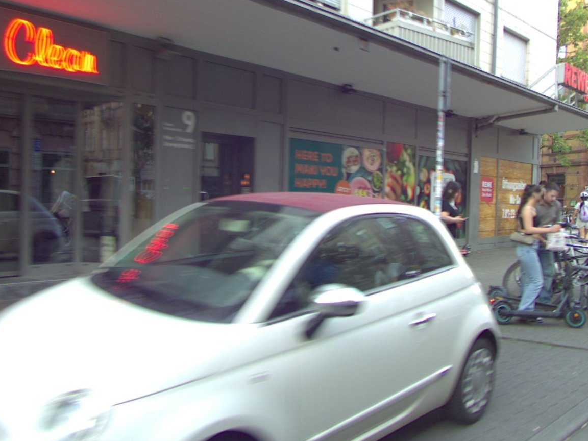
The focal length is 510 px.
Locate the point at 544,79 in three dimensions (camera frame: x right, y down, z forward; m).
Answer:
(7.37, -4.01, 15.42)

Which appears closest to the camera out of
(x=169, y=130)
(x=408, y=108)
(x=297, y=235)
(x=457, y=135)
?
(x=297, y=235)

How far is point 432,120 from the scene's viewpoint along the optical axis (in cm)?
1213

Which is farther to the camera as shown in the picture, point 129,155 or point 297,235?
point 129,155

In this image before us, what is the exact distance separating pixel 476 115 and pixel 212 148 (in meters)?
7.39

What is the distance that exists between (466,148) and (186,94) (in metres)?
8.30

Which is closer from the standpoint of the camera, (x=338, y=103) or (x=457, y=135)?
(x=338, y=103)

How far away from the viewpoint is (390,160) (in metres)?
11.0

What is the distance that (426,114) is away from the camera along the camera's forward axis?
39.1 feet

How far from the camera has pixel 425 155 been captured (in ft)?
39.3

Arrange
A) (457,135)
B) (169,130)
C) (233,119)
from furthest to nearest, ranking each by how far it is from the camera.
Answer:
(457,135) > (233,119) > (169,130)

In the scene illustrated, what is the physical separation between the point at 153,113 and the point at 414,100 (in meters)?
6.51

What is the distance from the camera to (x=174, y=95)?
7.32 m

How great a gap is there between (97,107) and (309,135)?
3.71 metres

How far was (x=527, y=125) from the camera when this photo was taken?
15.3 m

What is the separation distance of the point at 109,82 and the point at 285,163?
11.0 ft

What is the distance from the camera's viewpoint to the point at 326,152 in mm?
9614

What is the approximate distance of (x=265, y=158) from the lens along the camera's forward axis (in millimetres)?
8615

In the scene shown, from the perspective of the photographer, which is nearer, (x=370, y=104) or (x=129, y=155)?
(x=129, y=155)

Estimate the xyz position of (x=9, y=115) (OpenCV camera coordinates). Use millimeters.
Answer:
(-5960, -2114, 10175)

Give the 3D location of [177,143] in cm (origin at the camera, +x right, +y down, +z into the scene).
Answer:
(-174, -110, 740)

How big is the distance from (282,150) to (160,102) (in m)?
2.46

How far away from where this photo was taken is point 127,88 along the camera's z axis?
680cm
